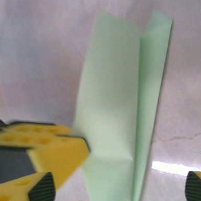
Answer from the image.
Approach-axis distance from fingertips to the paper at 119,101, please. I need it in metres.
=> approximately 0.054 m
